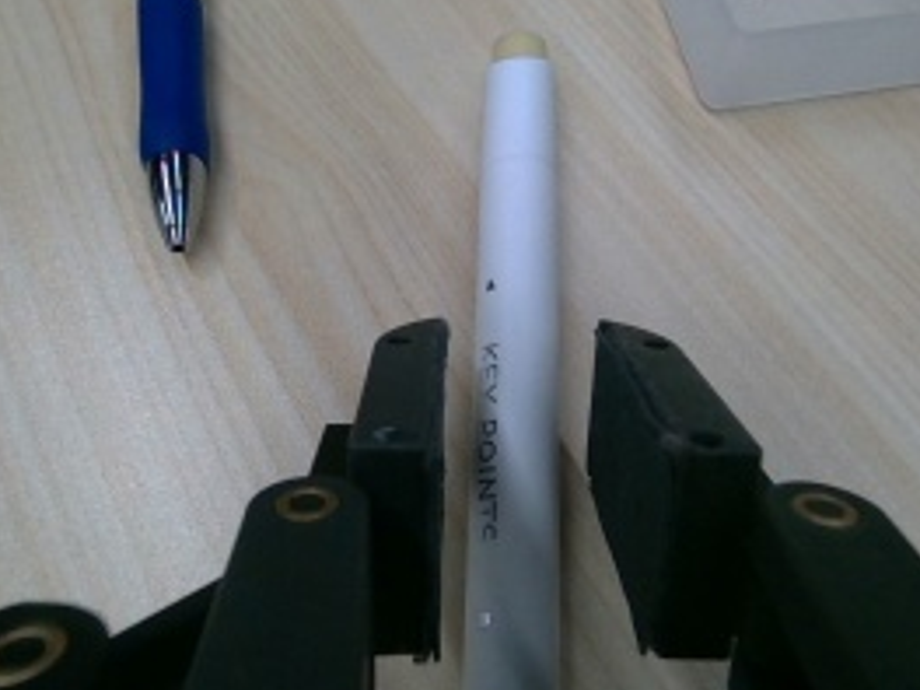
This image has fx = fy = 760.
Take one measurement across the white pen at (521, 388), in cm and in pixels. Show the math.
Real size ≈ 1.0 cm
Opposite edges: (477, 388), (557, 388)
Size in the image = 557 - 477 = 80 px
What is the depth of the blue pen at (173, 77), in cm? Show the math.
Real size ≈ 1.0 cm
Opposite edges: (143, 79), (202, 77)
Size in the image = √((202 - 143)² + (79 - 77)²) = 59 px
Distance = focal length × real size / size in the image = 760 × 1.0 / 59 = 12.9 cm
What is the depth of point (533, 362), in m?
0.095
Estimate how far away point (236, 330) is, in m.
0.124
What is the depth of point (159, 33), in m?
0.136
